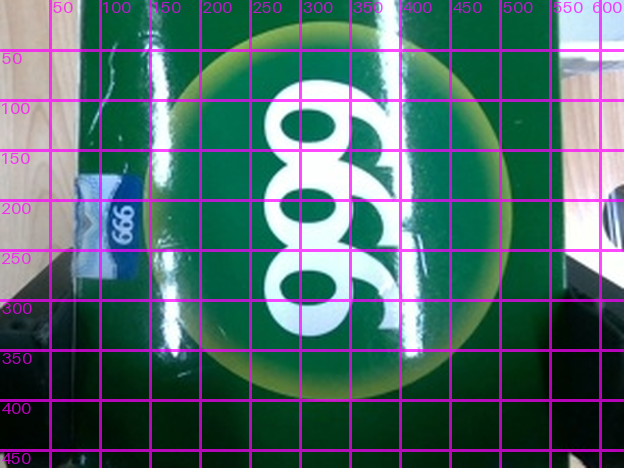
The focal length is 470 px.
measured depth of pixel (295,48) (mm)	75
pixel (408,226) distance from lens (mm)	77
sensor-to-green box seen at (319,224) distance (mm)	75
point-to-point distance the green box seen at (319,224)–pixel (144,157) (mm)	30
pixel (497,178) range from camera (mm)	79
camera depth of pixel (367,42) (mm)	76
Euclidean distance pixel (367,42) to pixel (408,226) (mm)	30
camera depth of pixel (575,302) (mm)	78
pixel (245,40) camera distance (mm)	74
